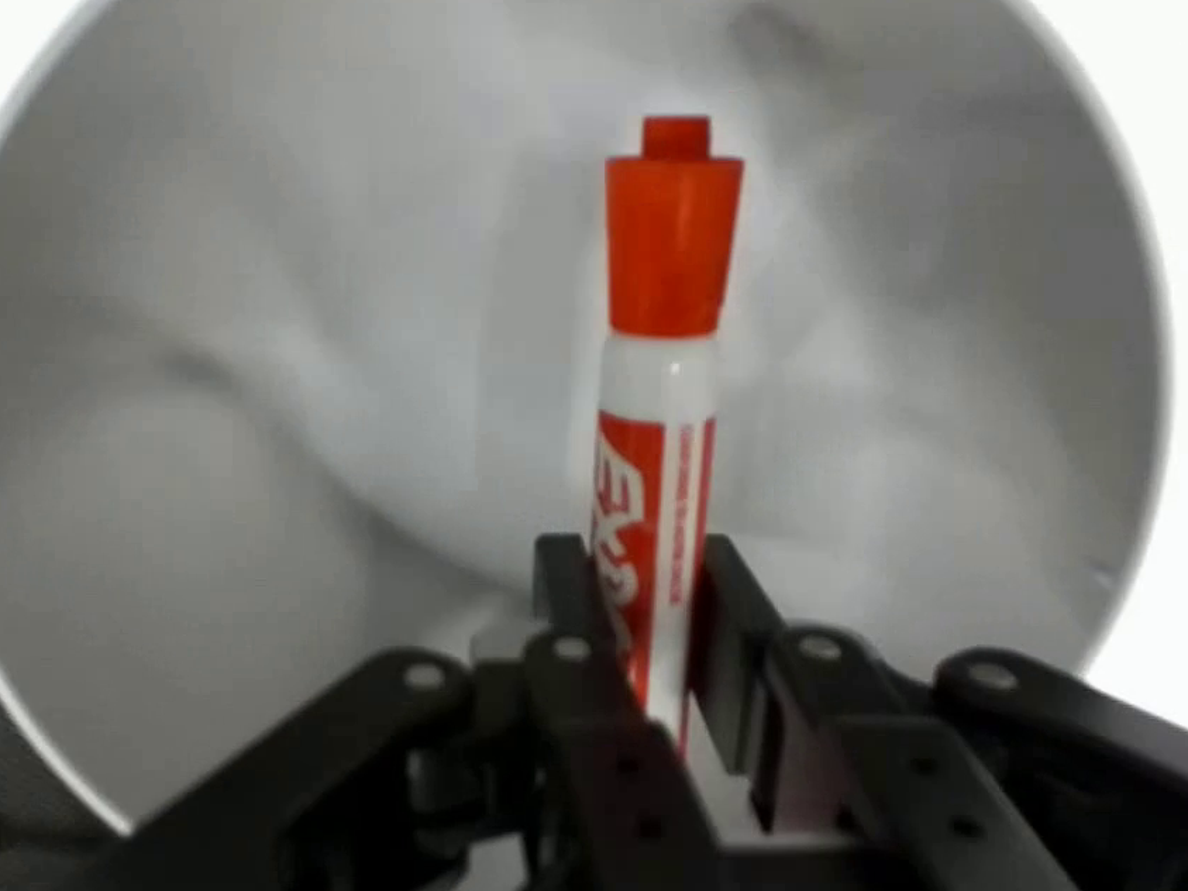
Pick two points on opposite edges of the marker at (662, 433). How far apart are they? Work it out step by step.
Physical span ≈ 1.6 cm
Edges: (596, 427), (713, 438)
Span in the image = √((713 − 596)² + (438 − 427)²) = 118 px
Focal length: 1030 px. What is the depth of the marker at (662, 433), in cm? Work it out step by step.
Depth = focal length × physical span / span in the image = 1030 × 1.6 / 118 = 14.0 cm
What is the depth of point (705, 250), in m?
0.133
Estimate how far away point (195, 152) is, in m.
0.151
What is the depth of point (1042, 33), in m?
0.121
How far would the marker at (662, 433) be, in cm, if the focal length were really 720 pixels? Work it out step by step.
Depth = focal length × physical span / span in the image = 720 × 1.6 / 118 = 9.8 cm
